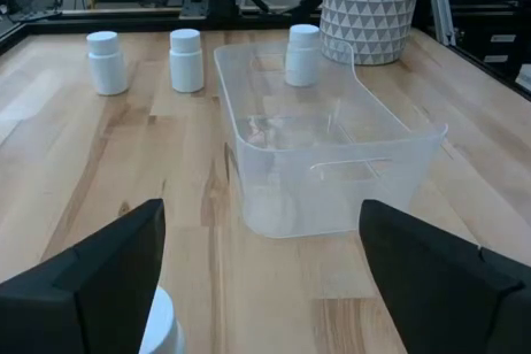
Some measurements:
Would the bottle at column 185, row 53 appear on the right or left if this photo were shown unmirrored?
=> left
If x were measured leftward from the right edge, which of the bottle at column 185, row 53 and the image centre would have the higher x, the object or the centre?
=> the object
